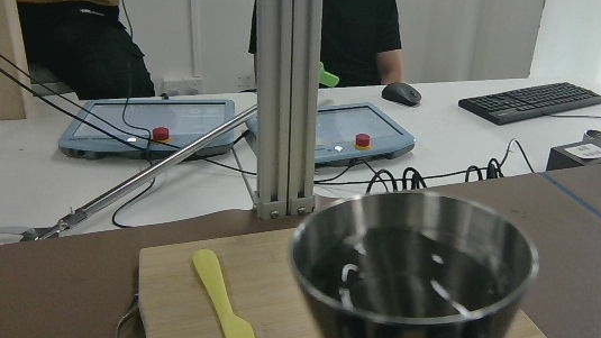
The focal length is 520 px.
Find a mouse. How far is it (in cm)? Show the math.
Location: (398, 92)
Edges: (385, 87), (420, 99)
Apparent span = √((420 − 385)² + (99 − 87)²) = 37 px
Real span ≈ 9.4 cm
Depth = focal length × real span / apparent span = 520 × 9.4 / 37 = 132.1 cm
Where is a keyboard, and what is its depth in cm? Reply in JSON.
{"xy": [506, 107], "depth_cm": 130.1}
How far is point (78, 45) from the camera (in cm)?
130.0
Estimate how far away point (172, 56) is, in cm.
236.9
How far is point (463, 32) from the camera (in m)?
2.596
